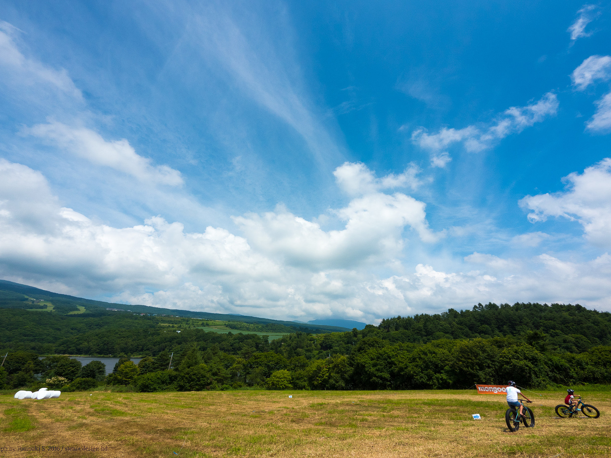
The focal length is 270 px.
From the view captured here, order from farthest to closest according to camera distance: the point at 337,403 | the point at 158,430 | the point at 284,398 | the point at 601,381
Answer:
1. the point at 601,381
2. the point at 284,398
3. the point at 337,403
4. the point at 158,430

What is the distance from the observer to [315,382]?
73.6 metres

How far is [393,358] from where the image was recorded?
60.1 metres

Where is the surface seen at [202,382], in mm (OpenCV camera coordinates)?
(-25538, 38725, 68205)

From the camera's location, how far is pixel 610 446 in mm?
11265

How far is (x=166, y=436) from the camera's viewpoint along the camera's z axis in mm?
15821

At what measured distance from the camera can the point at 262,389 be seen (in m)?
74.1

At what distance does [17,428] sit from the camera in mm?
18114

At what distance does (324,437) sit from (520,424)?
12.8 metres

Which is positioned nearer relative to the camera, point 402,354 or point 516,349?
point 516,349

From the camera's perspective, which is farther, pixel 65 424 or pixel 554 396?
pixel 554 396

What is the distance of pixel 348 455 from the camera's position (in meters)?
11.6

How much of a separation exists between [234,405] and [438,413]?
21436 mm

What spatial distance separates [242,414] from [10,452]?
15.1 metres

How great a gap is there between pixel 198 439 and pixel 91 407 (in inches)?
834

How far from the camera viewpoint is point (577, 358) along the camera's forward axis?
157ft

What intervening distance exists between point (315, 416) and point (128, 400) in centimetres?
2549

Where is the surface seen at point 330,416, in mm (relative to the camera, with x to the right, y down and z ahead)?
(2068, 15249, 21845)

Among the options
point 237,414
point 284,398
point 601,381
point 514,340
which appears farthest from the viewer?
point 514,340

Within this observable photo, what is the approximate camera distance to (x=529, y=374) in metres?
43.4

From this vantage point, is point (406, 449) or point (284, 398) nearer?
point (406, 449)

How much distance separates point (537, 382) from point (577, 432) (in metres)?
39.8

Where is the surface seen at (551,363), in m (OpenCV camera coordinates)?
(43.23, 23.95, 46.65)
